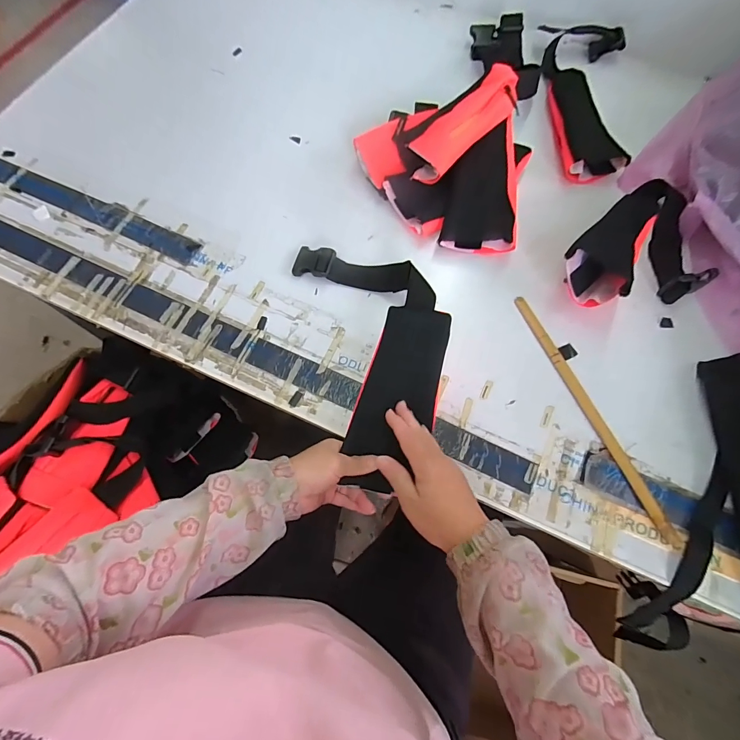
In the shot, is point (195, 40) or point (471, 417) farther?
point (195, 40)

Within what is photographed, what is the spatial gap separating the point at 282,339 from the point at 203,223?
232 mm

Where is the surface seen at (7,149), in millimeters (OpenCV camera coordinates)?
(-579, -353, 618)

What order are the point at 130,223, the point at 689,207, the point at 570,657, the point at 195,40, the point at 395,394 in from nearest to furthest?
the point at 570,657 → the point at 395,394 → the point at 689,207 → the point at 130,223 → the point at 195,40

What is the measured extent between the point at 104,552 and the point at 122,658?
0.100 metres

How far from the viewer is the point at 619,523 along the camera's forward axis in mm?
446

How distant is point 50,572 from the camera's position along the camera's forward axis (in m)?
0.295

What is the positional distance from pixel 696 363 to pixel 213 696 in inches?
24.69

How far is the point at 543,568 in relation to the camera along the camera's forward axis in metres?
0.350

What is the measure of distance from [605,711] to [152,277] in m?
0.662

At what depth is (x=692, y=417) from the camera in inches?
19.12

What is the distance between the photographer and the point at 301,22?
750 millimetres

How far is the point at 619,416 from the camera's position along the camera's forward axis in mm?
492

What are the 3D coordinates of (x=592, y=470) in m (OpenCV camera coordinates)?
(0.269, 0.121, 0.466)

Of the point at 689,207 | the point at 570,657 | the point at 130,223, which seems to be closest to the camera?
the point at 570,657

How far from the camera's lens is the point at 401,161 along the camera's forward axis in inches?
22.66

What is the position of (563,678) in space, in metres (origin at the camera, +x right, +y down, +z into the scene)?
(0.138, 0.220, 0.276)

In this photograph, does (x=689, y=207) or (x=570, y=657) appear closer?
(x=570, y=657)

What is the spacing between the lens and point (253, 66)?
2.327 feet

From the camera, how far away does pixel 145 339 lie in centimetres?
51.7

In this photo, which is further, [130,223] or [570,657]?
[130,223]

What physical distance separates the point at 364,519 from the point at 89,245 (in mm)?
931

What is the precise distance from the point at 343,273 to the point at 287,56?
49.9cm
